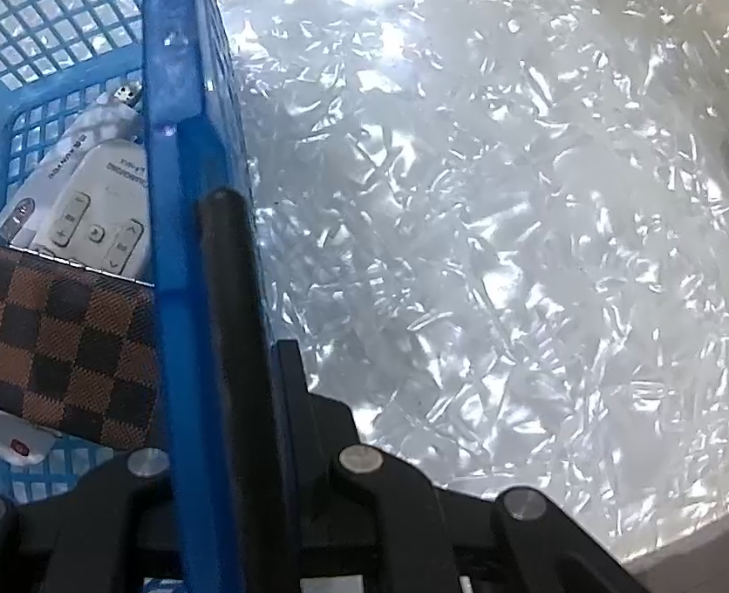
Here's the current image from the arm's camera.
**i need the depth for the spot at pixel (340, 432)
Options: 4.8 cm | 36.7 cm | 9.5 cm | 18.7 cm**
9.5 cm

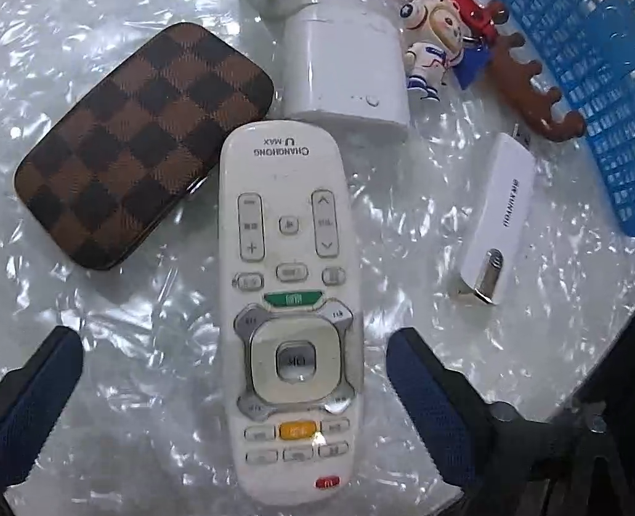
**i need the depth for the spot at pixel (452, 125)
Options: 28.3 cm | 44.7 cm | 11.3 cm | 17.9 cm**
17.9 cm

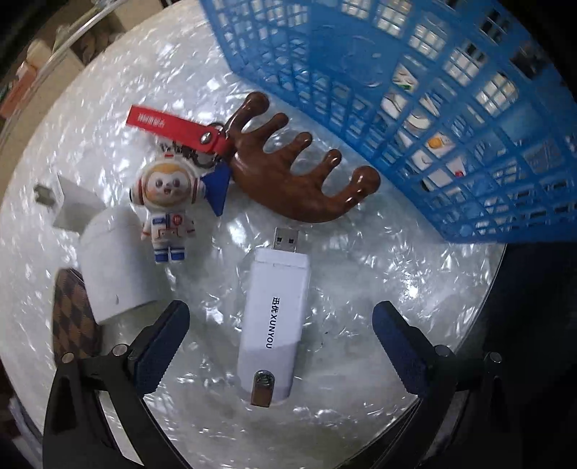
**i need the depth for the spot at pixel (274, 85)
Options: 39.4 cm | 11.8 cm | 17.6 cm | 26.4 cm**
11.8 cm

